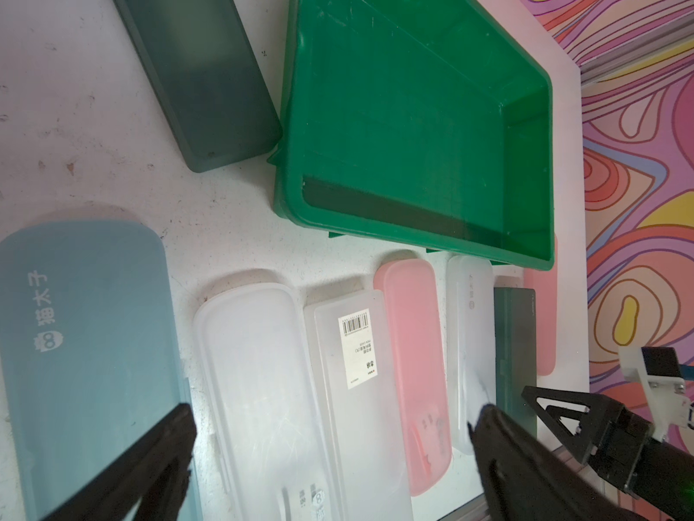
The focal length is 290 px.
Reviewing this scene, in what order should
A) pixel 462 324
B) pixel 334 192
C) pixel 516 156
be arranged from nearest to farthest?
pixel 334 192 → pixel 462 324 → pixel 516 156

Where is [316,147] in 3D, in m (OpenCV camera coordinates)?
(-0.027, -0.092, 0.252)

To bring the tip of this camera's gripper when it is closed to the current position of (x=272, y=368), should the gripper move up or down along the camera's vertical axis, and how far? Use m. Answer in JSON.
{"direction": "down", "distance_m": 0.025}

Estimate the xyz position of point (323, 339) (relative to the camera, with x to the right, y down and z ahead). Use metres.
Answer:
(-0.019, 0.058, 0.230)

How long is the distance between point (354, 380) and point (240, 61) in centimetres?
23.9

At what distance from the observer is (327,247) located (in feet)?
0.848

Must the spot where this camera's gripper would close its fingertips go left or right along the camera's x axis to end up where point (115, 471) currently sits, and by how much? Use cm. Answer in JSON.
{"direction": "left", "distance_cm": 4.9}

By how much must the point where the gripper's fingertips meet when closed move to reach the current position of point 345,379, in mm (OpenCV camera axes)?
(2, 41, 141)

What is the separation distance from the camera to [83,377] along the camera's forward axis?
0.480 ft

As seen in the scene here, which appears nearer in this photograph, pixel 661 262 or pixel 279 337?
pixel 279 337

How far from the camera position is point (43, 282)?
13.8cm

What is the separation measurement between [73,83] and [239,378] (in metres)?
0.196

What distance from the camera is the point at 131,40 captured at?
0.175 meters

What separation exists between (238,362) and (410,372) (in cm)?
16.8

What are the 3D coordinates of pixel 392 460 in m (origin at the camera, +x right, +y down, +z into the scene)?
(0.040, 0.167, 0.265)

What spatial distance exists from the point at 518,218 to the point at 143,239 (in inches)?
17.03

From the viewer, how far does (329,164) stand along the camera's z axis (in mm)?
259

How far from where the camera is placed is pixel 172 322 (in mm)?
174

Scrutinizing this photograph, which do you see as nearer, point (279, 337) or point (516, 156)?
point (279, 337)

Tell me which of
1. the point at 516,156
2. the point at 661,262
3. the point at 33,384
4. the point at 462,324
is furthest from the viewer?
the point at 661,262

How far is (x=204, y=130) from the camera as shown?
17.8cm

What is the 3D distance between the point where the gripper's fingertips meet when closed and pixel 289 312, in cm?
13.1

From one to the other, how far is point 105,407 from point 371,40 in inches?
13.80

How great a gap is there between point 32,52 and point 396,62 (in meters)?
0.293

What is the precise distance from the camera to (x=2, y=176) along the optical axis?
14.3 cm

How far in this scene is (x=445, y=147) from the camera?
357 millimetres

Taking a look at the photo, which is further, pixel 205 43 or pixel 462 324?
pixel 462 324
